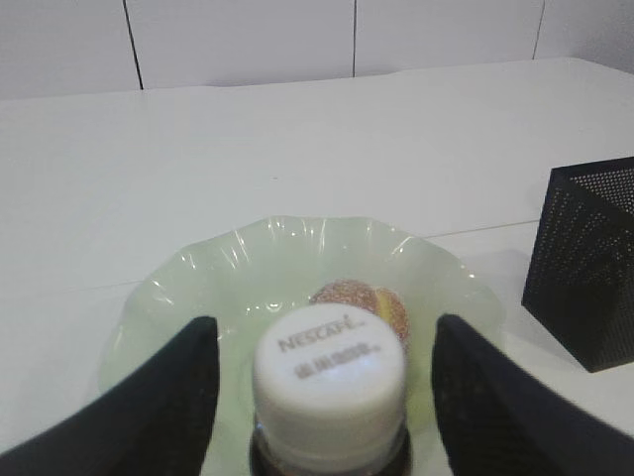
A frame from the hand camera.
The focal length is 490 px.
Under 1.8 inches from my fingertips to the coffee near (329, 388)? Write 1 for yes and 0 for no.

1

